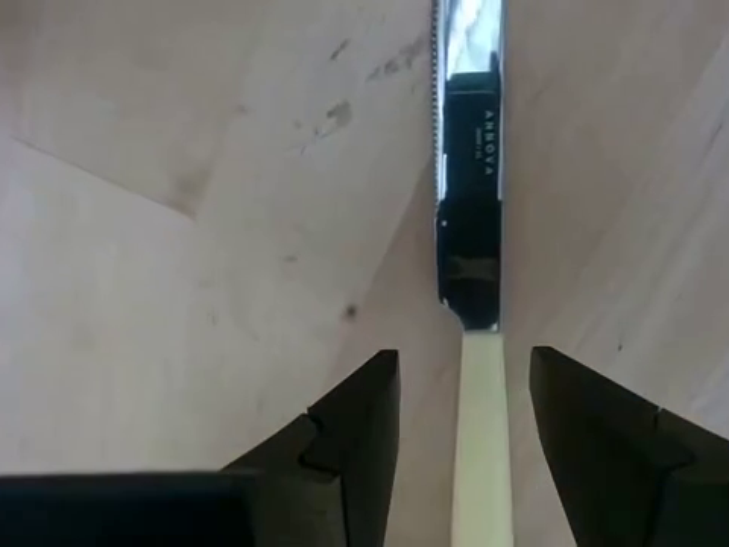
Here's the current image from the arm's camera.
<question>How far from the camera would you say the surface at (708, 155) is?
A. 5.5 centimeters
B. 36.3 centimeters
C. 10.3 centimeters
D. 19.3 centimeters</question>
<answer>C. 10.3 centimeters</answer>
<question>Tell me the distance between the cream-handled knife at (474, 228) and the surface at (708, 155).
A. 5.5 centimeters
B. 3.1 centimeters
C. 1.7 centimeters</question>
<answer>A. 5.5 centimeters</answer>
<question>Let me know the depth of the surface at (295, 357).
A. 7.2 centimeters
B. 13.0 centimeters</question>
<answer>B. 13.0 centimeters</answer>
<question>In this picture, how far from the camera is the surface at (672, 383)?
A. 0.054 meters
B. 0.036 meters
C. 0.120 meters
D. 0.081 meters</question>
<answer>C. 0.120 meters</answer>
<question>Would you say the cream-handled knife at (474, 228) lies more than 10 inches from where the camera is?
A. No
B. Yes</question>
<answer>A. No</answer>
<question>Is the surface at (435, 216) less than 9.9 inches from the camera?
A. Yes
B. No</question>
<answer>A. Yes</answer>
